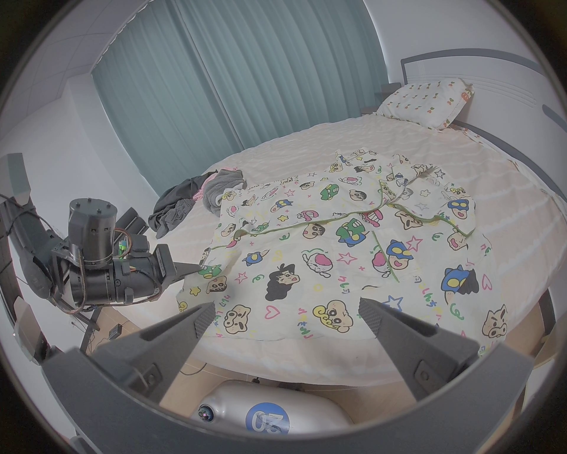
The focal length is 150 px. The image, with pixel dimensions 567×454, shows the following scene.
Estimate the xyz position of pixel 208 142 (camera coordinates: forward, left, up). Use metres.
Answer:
(1.497, 0.851, 0.967)

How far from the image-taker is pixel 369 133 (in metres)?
0.615

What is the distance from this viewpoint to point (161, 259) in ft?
0.543

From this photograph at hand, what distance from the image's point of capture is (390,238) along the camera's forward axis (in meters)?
0.210

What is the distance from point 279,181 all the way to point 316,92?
1.383 metres

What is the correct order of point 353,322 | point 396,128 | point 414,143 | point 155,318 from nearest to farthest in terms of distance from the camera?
point 353,322 → point 155,318 → point 414,143 → point 396,128

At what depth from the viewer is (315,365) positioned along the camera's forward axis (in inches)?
5.51

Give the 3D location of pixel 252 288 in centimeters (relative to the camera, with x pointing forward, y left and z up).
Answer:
(23.5, 5.1, -9.8)

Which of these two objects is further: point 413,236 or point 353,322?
point 413,236

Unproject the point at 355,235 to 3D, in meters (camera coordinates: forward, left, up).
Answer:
(0.237, -0.119, -0.013)

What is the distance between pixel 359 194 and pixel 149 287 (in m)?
0.403

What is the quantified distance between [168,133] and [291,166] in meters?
1.860

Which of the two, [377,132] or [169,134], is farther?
[169,134]

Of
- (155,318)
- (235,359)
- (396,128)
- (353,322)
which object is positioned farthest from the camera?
(396,128)

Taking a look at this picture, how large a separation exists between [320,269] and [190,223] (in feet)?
1.715

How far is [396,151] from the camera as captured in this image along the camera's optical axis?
0.403m

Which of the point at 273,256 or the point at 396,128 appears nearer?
the point at 273,256

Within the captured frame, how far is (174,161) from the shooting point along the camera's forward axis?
64.37 inches

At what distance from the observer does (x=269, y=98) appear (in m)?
1.209

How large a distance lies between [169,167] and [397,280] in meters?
2.448

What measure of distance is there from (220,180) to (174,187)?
0.444 m

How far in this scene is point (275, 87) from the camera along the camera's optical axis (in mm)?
1133

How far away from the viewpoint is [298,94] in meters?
1.178
